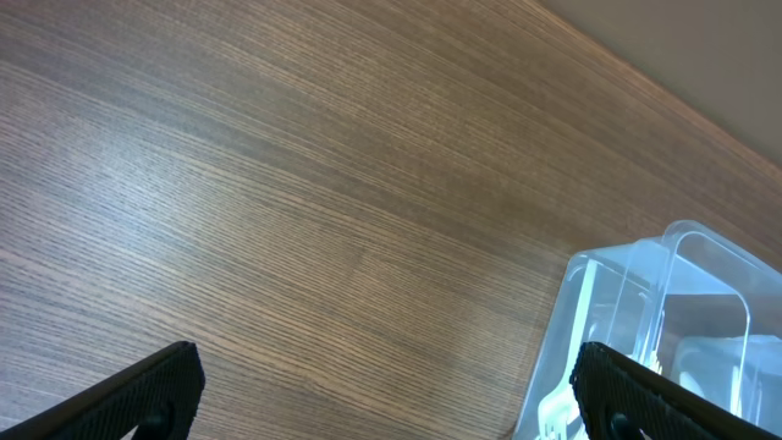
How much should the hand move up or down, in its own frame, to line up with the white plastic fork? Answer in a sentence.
For the arm to point straight at the white plastic fork, its up/down shift in the gripper's own frame is 0.195 m down.
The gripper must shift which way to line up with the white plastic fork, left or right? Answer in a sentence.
With respect to the fingers, the white plastic fork is located on the right.
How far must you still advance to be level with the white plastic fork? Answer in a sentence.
Counting only the direction the gripper points, the white plastic fork is ahead of the jaw tips by 0.146 m.
